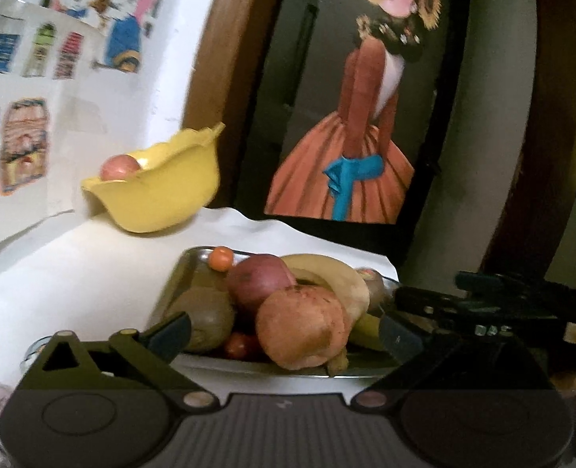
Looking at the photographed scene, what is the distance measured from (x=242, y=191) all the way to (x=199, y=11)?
0.496 metres

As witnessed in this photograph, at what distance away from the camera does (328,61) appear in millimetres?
741

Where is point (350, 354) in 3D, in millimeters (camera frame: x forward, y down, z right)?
(252, 112, 58)

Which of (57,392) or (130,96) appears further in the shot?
(130,96)

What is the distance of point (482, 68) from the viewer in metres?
1.043

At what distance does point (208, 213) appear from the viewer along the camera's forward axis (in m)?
0.525

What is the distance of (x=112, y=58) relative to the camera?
324 millimetres

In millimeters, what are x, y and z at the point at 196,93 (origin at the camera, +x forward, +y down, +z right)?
(499, -270, -174)

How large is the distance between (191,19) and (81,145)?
0.338m

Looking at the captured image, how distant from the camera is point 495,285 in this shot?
0.737ft

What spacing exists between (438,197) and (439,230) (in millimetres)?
186

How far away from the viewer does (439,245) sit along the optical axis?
1.301m

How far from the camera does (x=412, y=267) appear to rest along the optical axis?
4.946 ft

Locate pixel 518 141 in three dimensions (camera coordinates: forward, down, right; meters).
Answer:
(0.806, -0.354, 0.859)

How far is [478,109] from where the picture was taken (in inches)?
42.86

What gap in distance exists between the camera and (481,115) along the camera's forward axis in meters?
1.062

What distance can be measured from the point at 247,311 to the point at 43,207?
0.299m

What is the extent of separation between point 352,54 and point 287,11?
0.247 meters

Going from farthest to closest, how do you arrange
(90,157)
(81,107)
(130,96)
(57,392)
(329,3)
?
1. (329,3)
2. (130,96)
3. (90,157)
4. (81,107)
5. (57,392)

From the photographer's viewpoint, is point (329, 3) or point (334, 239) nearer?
point (329, 3)

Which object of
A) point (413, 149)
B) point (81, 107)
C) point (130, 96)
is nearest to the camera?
point (81, 107)

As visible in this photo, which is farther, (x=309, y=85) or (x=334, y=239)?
(x=334, y=239)

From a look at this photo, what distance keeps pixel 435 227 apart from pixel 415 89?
72.2 centimetres
